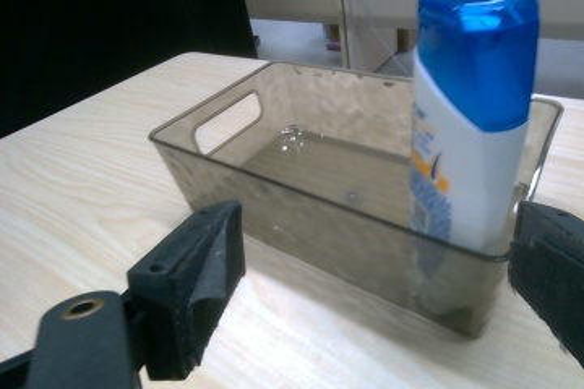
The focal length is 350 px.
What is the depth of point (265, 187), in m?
0.213
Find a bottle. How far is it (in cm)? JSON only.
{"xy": [476, 51], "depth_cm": 11.1}
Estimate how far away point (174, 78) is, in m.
0.554
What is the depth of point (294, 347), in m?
0.211
